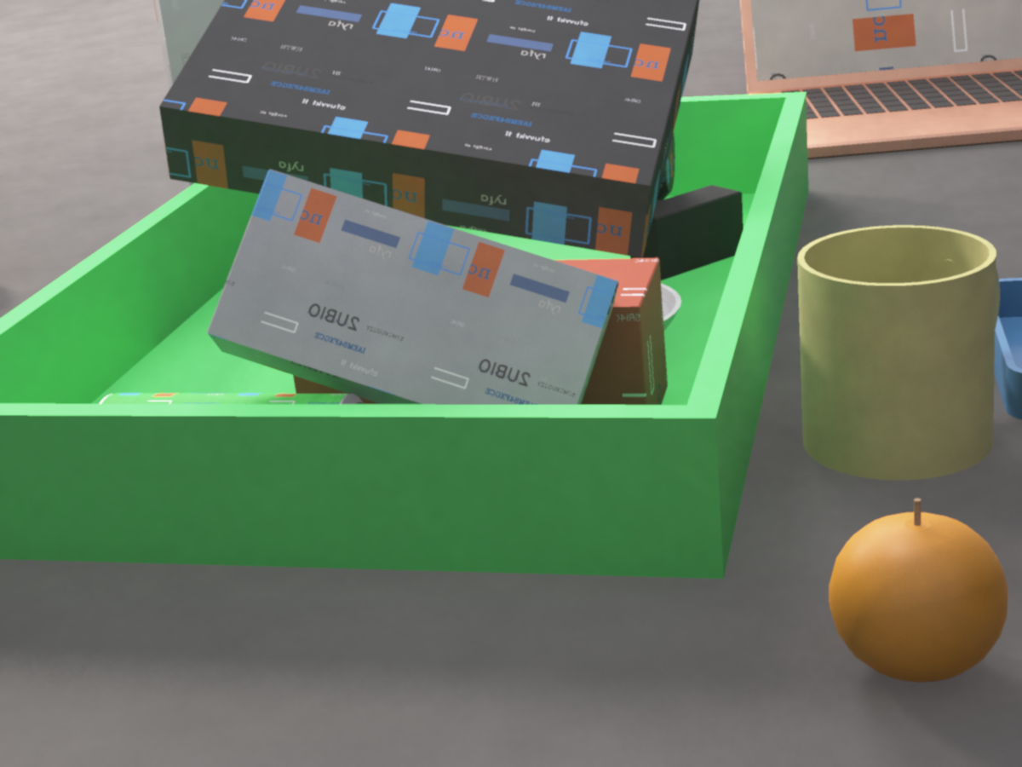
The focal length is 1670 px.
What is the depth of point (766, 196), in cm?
98.1
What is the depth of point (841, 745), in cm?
59.4
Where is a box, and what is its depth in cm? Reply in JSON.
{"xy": [405, 305], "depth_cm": 78.5}
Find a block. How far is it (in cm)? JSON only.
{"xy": [695, 229], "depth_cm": 108.5}
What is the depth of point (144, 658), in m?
0.70
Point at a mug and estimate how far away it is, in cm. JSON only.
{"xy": [898, 350], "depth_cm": 76.2}
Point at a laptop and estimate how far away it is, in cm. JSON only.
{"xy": [891, 71], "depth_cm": 152.1}
